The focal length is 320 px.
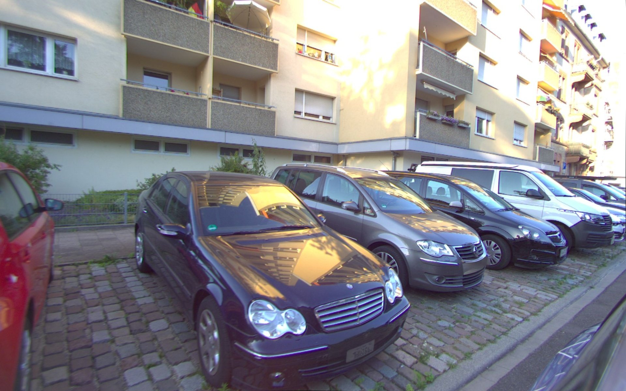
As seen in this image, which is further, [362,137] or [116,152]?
[362,137]

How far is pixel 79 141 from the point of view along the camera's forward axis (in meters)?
10.3

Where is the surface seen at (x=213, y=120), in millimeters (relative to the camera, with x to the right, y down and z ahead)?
(-3605, -2590, 12267)

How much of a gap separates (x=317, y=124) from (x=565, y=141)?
23.8 metres

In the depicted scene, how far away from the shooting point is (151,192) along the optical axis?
4485 millimetres

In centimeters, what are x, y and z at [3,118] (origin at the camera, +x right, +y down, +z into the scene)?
(-822, -191, 871)

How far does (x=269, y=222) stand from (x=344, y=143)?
39.2 feet

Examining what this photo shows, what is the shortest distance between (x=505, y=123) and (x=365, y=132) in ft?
32.9

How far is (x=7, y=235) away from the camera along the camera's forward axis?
1.86 m

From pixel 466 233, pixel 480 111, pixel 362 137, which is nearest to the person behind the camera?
pixel 466 233

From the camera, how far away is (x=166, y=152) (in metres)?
11.8

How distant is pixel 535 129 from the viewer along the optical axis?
872 inches

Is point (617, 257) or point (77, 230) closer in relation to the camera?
point (77, 230)

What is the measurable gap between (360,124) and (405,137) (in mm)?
3173

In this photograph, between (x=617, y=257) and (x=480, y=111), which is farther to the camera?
(x=480, y=111)

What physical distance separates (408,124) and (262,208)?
400 inches

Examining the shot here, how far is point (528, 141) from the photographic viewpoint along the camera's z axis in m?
21.7

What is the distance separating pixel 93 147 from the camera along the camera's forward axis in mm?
10562

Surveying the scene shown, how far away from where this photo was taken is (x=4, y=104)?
871 cm

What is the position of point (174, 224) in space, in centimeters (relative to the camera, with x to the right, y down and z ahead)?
(-122, 29, 294)

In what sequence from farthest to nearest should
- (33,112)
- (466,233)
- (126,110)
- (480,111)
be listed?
(480,111) → (126,110) → (33,112) → (466,233)

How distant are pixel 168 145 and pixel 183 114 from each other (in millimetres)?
1243

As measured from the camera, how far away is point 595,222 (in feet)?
22.4
